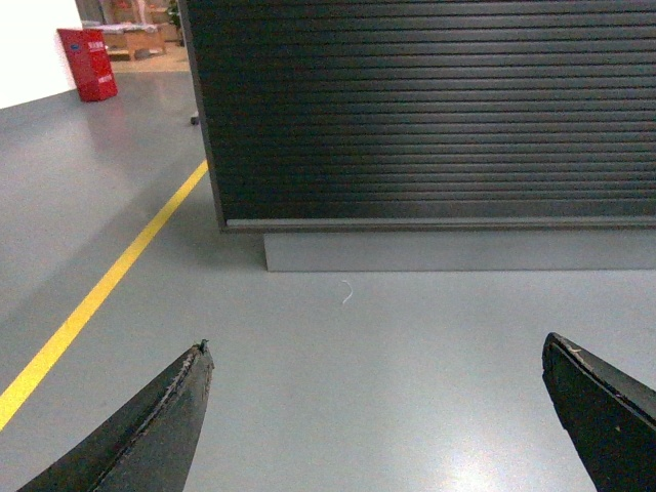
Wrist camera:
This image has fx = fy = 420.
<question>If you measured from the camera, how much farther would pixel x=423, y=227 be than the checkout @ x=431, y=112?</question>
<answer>~0.13 meters</answer>
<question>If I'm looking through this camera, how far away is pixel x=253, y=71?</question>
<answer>~0.85 meters</answer>
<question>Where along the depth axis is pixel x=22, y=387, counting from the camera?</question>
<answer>~0.82 meters</answer>
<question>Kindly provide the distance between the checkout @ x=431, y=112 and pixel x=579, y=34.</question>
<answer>~0.31 meters</answer>
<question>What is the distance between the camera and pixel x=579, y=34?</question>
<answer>~0.80 meters</answer>
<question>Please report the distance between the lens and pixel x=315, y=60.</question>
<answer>~0.83 meters</answer>
